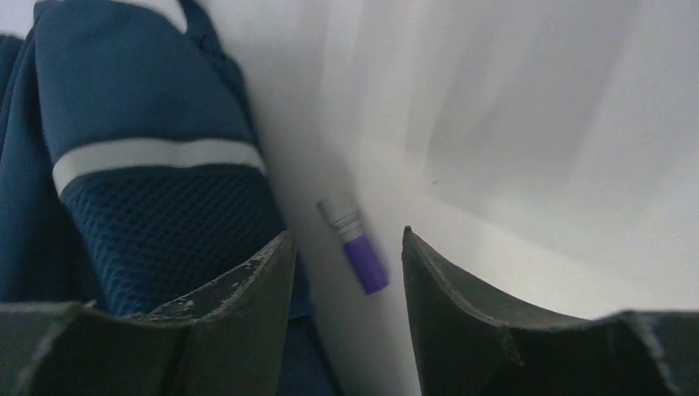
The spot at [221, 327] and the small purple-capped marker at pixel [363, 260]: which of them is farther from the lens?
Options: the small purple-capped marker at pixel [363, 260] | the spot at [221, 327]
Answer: the small purple-capped marker at pixel [363, 260]
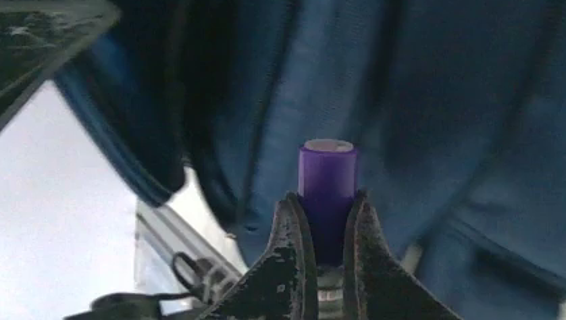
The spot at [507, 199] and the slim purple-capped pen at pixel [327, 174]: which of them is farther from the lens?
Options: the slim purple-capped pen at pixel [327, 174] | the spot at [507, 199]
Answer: the spot at [507, 199]
